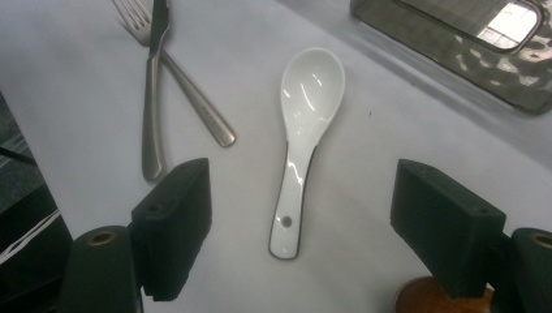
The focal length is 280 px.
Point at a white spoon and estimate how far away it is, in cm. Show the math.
Location: (313, 81)
Endpoints: (271, 251), (322, 49)
Span in the image = √((322 − 271)² + (251 − 49)²) = 208 px
Actual span ≈ 13.3 cm
Depth = focal length × actual span / span in the image = 280 × 13.3 / 208 = 17.9 cm
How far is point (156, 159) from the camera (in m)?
0.197
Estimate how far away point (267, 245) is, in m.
0.166
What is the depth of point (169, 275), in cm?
6.8
